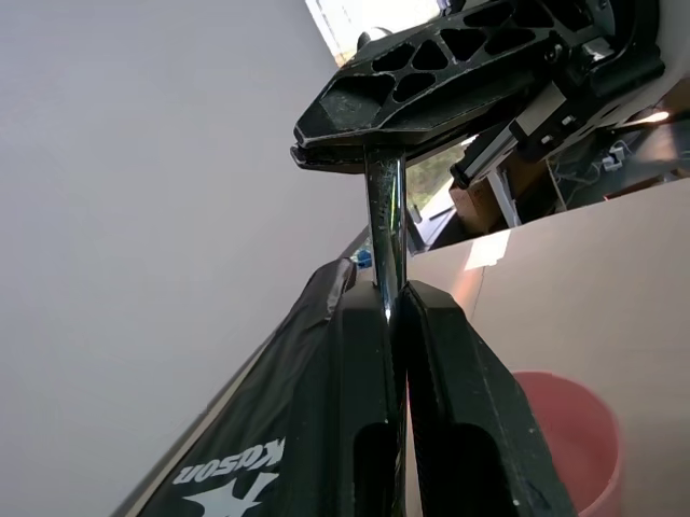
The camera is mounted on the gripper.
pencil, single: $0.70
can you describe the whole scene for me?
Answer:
a black gripper fills the middle of a tilted view, with a shiny metal piece running down between its fingers. a black bag with white lettering lies on one side and a pink container sits on the other, on a light tabletop. there's a plain pale wall, and the background has some clutter and bright daylight.
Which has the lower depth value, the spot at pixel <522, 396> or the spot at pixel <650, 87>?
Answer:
The spot at pixel <522, 396> is nearer the lens.
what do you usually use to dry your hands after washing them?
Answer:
a towel
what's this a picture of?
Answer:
a close-up of a black gripper with a shiny metal piece between its fingers, above a pale table with a black bag and a pink container on it.
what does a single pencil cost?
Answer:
$0.70
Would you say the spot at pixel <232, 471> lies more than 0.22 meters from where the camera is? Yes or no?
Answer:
yes
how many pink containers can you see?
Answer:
just one
